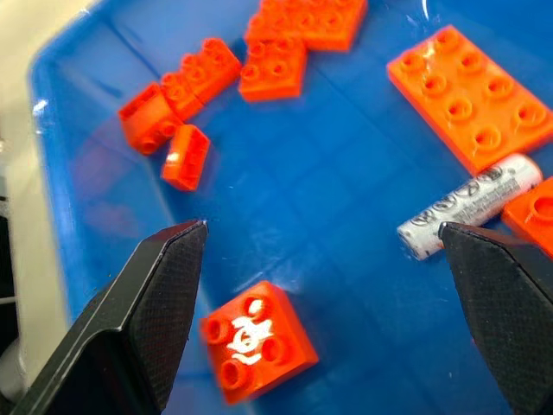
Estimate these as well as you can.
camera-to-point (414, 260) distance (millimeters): 121
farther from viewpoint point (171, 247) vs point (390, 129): point (390, 129)
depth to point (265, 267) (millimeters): 143
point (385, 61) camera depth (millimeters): 159
